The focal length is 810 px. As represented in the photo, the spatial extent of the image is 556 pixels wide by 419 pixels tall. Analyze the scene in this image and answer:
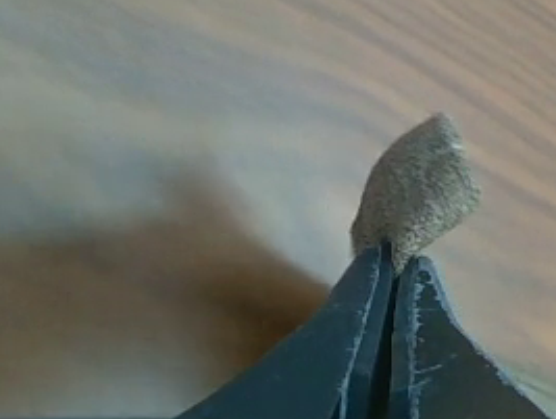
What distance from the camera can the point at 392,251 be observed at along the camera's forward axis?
14.2 cm

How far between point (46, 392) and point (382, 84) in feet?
0.353

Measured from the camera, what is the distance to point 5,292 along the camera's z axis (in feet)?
0.597

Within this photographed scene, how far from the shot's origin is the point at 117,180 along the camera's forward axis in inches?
7.48

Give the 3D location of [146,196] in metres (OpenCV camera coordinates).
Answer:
(-0.029, -0.003, 0.193)

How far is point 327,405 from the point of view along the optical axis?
0.273 ft

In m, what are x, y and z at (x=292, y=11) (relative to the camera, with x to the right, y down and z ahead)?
(0.004, -0.050, 0.205)

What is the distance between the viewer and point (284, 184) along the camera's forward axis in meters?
0.205

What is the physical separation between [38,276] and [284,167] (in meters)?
0.060

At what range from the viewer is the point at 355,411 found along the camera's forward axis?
0.273 feet

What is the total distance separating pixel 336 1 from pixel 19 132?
3.25 inches

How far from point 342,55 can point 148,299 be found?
0.077 m

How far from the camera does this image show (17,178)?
18.2 cm

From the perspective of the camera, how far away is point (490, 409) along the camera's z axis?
80mm

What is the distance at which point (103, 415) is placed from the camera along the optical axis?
0.623ft

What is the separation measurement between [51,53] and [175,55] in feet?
0.088

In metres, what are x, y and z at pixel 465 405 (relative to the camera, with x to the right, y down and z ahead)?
(0.019, 0.020, 0.081)

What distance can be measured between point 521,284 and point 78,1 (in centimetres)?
14.3
